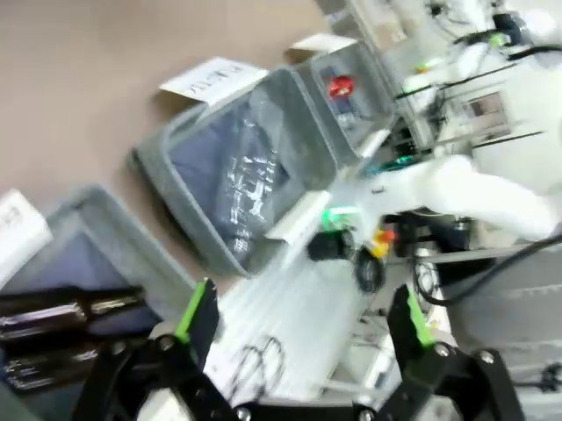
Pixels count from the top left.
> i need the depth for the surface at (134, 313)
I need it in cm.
About 35.1 centimetres
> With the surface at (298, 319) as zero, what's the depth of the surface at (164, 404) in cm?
About -50.5 centimetres
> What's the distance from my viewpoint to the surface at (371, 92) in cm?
About 76.4 centimetres
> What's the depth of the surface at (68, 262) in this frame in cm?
About 30.8 centimetres
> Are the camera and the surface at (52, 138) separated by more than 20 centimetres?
Yes
